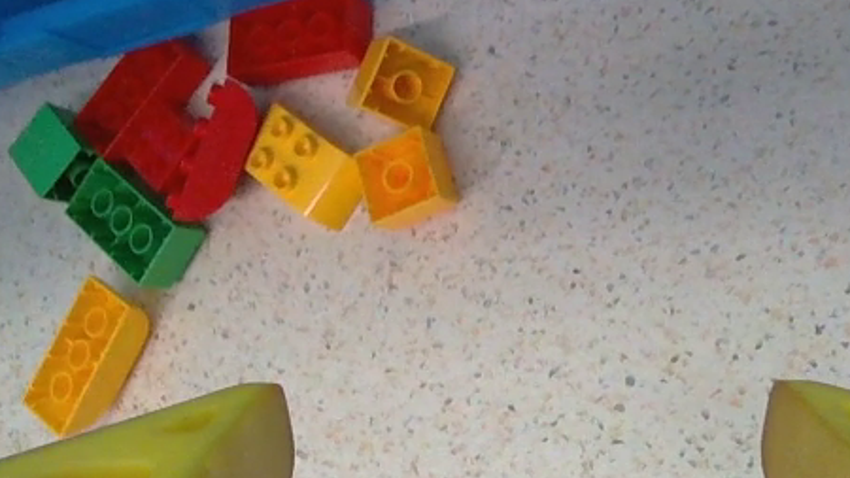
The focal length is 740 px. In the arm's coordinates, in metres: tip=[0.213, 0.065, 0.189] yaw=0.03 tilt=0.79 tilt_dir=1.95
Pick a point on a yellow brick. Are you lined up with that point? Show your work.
Yellow brick: pixel (295, 161)
Where the gripper would land if it went straight down: (695, 376)
Error right in the picture: about -0.156 m
Error up in the picture: about 0.088 m
Picture right, in the arm's axes = (cos(yaw), sin(yaw)) = (cos(0.03), sin(0.03)) = (1.000, 0.030)
Picture up, in the arm's axes = (-sin(yaw), cos(yaw)) = (-0.030, 1.000)
Move = error right * picture right + error up * picture up = -0.156 * (1.000, 0.030) + 0.088 * (-0.030, 1.000) = (-0.159, 0.083) m
New position = tip + move = (0.213, 0.065) + (-0.159, 0.083) = (0.054, 0.148) m
Distance to move = sqrt((-0.159)^2 + 0.083^2) = 0.179 m
Lined up (within 0.02 m)? 0.179 >= 0.02, so no
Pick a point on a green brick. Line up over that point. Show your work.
Green brick: pixel (123, 218)
Where the gripper would land if it went straight down: (695, 376)
Error right in the picture: about -0.253 m
Error up in the picture: about 0.071 m
Picture right, in the arm's axes = (cos(yaw), sin(yaw)) = (cos(0.03), sin(0.03)) = (1.000, 0.030)
Picture up, in the arm's axes = (-sin(yaw), cos(yaw)) = (-0.030, 1.000)
Move = error right * picture right + error up * picture up = -0.253 * (1.000, 0.030) + 0.071 * (-0.030, 1.000) = (-0.255, 0.063) m
New position = tip + move = (0.213, 0.065) + (-0.255, 0.063) = (-0.042, 0.128) m
Distance to move = sqrt((-0.255)^2 + 0.063^2) = 0.263 m
Already lined up (within 0.02 m)? 0.263 >= 0.02, so no
